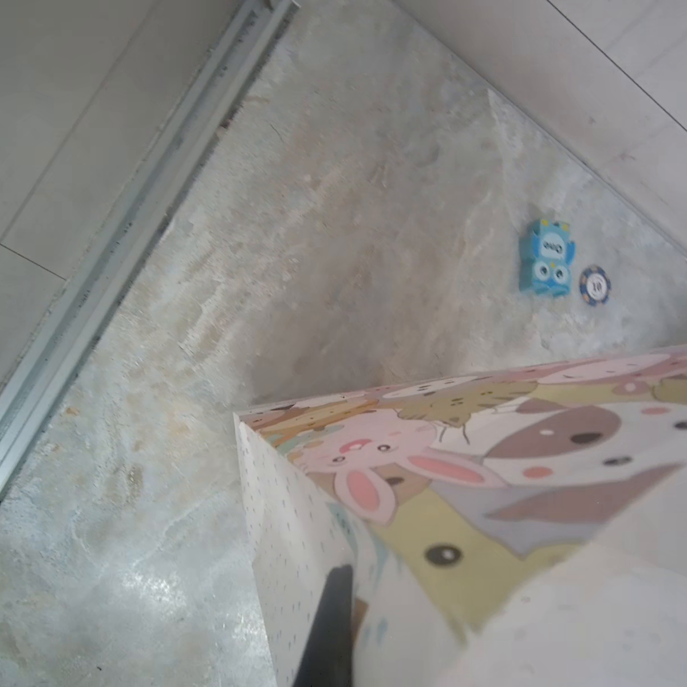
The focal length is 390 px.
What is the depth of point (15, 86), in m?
0.211
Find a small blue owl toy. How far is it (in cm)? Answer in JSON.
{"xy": [546, 249], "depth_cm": 39.8}
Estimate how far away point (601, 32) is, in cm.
39.1
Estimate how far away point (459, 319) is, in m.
0.387
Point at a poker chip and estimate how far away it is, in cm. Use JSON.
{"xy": [592, 280], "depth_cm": 43.1}
